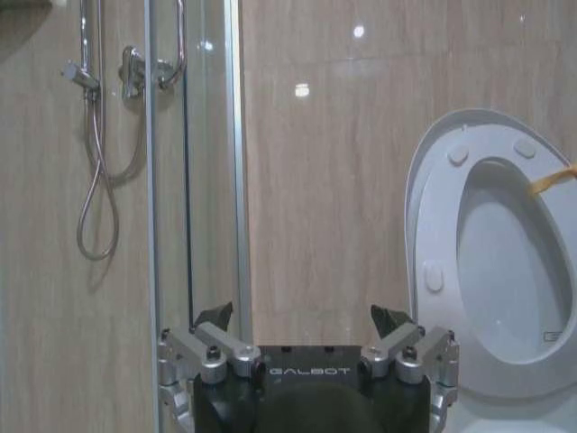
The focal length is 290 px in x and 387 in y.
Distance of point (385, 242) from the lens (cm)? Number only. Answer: 90.5
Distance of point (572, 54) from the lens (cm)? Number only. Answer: 89.2
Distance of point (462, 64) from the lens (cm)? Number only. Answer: 92.5
